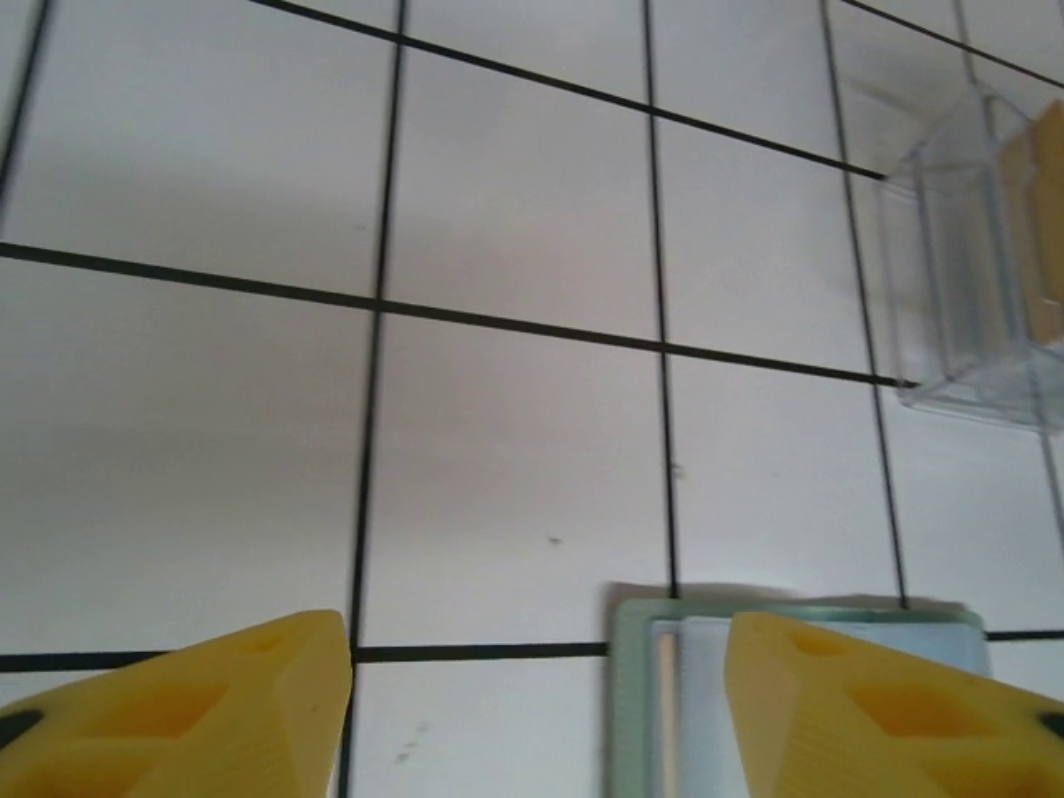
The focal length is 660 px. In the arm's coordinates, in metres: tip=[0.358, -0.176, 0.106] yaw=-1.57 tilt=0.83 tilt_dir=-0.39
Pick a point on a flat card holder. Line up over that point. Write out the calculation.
Flat card holder: at (682, 715)
Where the gripper would land: (400, 623)
Offset right in the picture ≈ 0.086 m
Offset up in the picture ≈ -0.028 m
Picture right, in the arm's axes = (cos(yaw), sin(yaw)) = (cos(-1.57), sin(-1.57)) = (0.001, -1.000)
Picture up, in the arm's axes = (-sin(yaw), cos(yaw)) = (1.000, 0.001)
Move = offset right × picture right + offset up × picture up = 0.086 × (0.001, -1.000) + (-0.028) × (1.000, 0.001) = (-0.028, -0.086) m
Goal = tip + move = (0.358, -0.176) + (-0.028, -0.086) = (0.330, -0.262) m
Distance to move = √((-0.028)² + (-0.086)²) = 0.090 m
Lined up before the move (within 0.02 m)? 0.090 ≥ 0.02, so no
